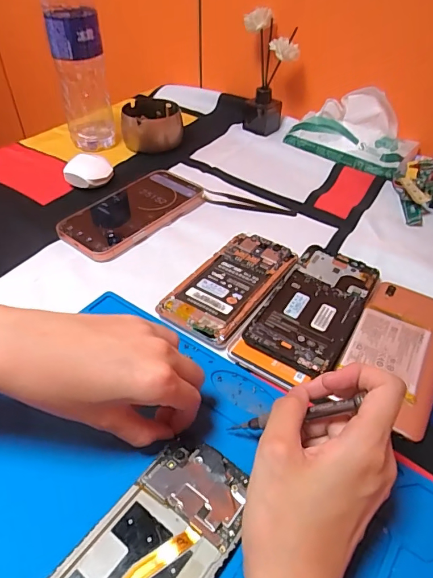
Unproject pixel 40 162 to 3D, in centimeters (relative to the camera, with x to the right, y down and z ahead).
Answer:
(-24.9, -17.9, 60.1)

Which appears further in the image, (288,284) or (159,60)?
(159,60)

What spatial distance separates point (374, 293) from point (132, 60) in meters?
0.637

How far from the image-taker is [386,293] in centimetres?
39.6

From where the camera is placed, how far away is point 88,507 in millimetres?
256

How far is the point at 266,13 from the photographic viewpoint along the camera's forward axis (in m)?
0.596

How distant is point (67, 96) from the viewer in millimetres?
561

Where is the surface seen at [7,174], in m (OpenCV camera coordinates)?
(-0.285, -0.156, 0.581)

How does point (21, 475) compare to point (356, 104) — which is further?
point (356, 104)

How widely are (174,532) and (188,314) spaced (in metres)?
0.167

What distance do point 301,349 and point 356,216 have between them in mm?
228

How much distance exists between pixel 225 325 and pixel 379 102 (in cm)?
39.6

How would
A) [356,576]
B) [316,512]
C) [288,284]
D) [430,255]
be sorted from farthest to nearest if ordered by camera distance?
[430,255] > [288,284] > [356,576] > [316,512]

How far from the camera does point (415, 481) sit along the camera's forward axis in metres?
0.274

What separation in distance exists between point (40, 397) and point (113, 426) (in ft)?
0.160

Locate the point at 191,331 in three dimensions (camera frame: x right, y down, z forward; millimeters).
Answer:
(-21, 36, 353)

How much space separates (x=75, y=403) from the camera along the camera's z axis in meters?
0.232

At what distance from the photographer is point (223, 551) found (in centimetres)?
23.9

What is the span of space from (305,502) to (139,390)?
10.1 centimetres

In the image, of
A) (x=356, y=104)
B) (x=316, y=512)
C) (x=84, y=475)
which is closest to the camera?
(x=316, y=512)

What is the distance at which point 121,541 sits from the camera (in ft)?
0.800

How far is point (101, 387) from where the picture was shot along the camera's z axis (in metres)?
0.231

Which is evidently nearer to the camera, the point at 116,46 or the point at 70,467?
the point at 70,467
